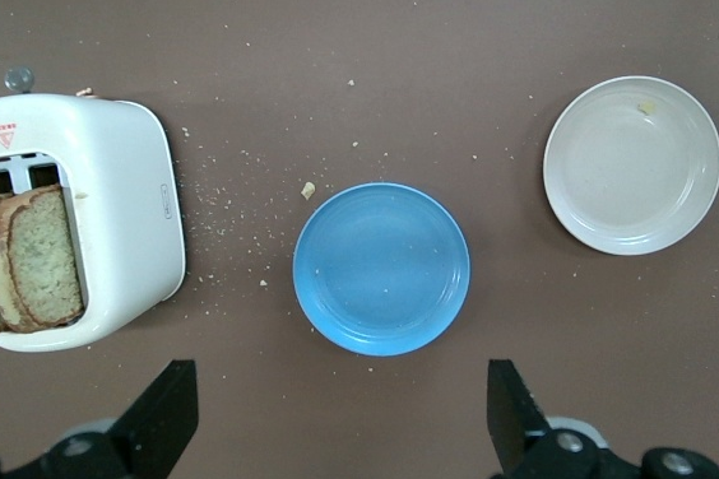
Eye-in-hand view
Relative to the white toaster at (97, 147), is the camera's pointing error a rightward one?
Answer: yes
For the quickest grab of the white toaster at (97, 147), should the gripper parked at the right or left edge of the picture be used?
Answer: left
